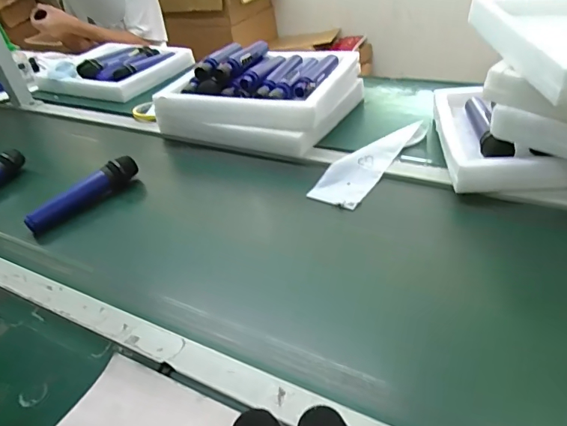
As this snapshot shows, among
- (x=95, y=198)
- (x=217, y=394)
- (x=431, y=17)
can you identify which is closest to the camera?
(x=217, y=394)

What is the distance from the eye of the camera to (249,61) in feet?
3.254

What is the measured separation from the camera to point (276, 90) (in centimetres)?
91.0

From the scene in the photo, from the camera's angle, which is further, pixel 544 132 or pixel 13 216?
pixel 13 216

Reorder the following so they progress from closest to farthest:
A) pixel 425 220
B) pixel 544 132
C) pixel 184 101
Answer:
1. pixel 544 132
2. pixel 425 220
3. pixel 184 101

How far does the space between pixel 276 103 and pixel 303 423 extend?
567 millimetres

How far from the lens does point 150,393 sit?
49.1 cm

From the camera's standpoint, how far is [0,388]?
535 millimetres

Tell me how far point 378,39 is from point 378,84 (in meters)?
1.729

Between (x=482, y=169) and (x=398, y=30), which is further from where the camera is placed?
(x=398, y=30)

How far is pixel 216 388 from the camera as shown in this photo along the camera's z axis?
0.492 m

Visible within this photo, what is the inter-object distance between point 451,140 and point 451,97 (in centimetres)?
15.2

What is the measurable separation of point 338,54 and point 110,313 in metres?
0.717

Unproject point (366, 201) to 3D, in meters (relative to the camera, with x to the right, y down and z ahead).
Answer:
(0.132, -0.018, 0.722)

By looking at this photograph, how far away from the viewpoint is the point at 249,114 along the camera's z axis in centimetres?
85.4

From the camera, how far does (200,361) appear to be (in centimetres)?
51.5

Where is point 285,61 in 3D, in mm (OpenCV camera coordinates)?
(6, -331, 1012)

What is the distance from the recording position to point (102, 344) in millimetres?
554

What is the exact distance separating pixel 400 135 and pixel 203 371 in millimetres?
543

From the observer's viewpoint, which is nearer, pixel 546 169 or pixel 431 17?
pixel 546 169

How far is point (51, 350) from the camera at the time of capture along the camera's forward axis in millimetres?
560

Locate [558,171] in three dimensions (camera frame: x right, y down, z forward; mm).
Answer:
(384, -58, 624)

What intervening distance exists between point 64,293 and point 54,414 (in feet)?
0.617
